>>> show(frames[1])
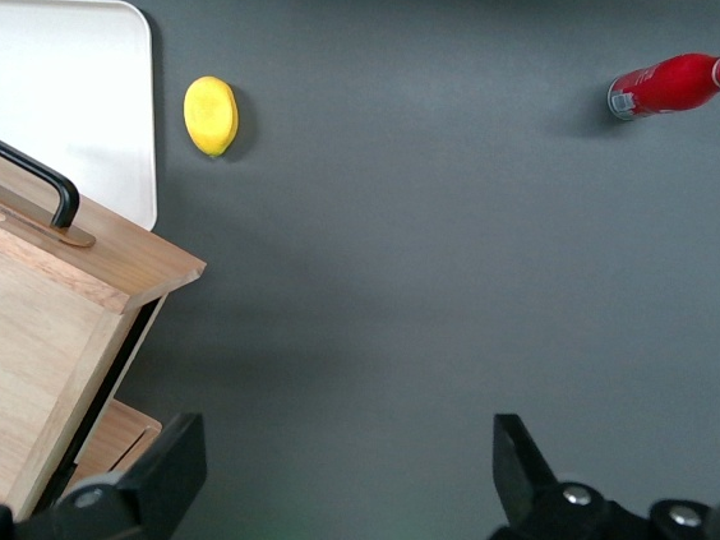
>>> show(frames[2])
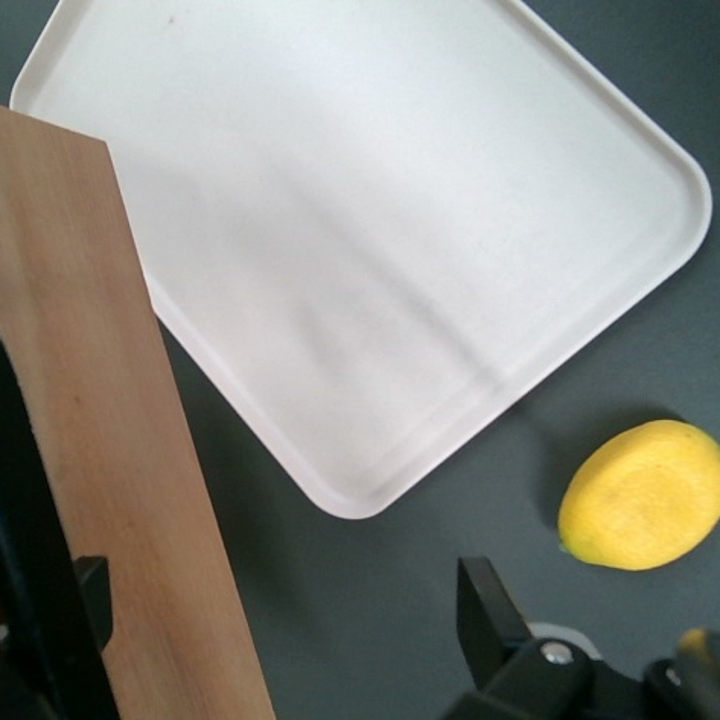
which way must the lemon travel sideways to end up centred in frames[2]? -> left
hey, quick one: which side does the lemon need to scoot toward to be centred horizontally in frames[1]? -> right
